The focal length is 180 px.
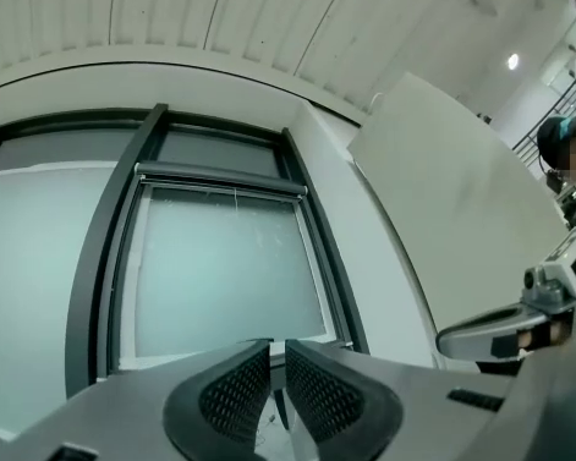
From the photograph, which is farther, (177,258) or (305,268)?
(305,268)

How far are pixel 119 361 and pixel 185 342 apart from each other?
0.212m

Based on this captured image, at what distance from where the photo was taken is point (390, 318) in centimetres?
53.7

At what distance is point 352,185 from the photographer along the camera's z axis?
0.773 metres

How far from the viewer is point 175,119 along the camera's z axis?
1.079m

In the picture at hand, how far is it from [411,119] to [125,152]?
112.7 centimetres

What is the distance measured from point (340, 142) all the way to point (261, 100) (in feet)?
2.283

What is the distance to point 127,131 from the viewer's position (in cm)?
91.1

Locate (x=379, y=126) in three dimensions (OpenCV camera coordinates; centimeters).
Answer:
(35.3, -40.7, 64.6)

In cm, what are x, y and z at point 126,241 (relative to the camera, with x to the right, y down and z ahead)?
(-55.7, 2.2, 50.9)

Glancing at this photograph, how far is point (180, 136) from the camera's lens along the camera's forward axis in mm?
1119

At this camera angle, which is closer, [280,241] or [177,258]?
[177,258]

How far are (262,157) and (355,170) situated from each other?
798 millimetres

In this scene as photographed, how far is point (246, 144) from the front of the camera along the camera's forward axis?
1.363m

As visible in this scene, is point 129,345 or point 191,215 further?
point 191,215

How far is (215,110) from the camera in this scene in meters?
1.170

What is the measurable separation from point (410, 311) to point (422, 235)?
233 mm

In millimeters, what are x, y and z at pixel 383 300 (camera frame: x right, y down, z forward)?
(336, 235, 578)

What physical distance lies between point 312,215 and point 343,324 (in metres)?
0.529

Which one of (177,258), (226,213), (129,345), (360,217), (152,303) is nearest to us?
(129,345)

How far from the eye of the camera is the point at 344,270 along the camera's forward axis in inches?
29.86

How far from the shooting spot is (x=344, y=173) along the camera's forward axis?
82.9cm

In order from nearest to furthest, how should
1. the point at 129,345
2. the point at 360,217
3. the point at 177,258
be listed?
the point at 129,345 < the point at 177,258 < the point at 360,217
